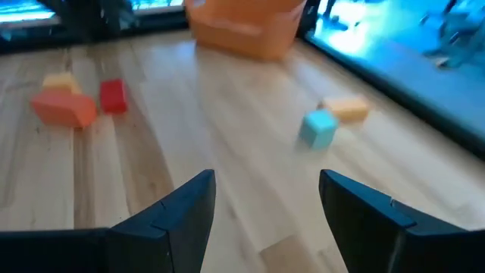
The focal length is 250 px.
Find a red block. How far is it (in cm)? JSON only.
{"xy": [111, 94], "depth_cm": 32.4}
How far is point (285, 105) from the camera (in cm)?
34.5
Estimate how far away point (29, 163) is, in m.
0.255
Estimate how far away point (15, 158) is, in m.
0.258
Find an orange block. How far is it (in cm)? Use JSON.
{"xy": [64, 109], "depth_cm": 27.8}
